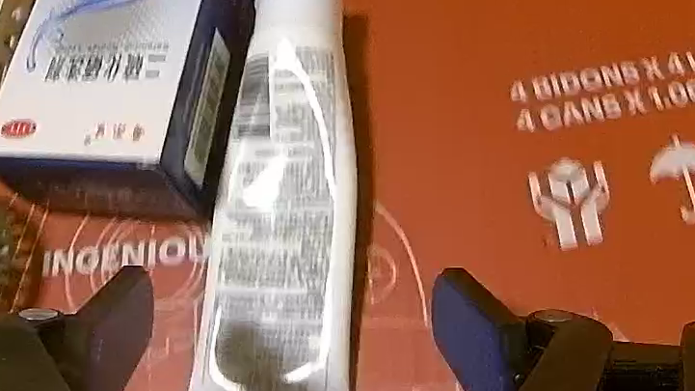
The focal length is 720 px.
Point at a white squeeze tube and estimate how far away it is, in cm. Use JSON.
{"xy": [274, 337], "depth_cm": 18.9}
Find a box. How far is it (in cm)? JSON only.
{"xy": [108, 119], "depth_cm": 19.9}
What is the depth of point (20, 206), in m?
0.239
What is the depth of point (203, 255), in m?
0.214
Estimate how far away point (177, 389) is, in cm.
19.3
